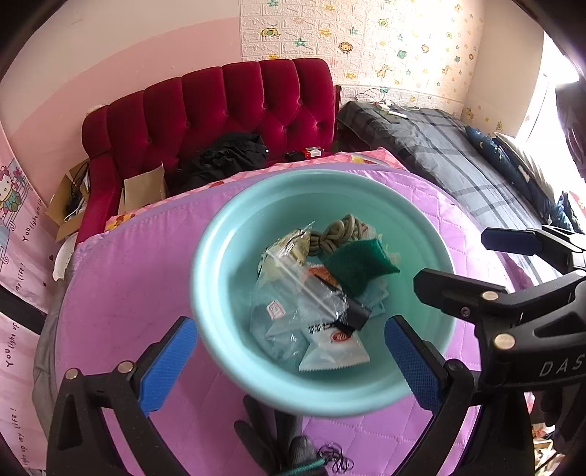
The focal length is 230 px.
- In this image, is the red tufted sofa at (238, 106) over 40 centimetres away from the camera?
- Yes
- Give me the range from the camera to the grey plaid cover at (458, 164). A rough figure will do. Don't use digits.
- Eighty-seven centimetres
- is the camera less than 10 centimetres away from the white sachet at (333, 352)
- No
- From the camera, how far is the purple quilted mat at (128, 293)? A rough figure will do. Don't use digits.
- Twenty-seven centimetres
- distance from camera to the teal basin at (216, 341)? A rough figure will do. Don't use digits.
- Sixteen centimetres
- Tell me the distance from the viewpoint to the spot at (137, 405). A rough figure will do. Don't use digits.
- Five centimetres
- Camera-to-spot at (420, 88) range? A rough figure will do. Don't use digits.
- One hundred twelve centimetres
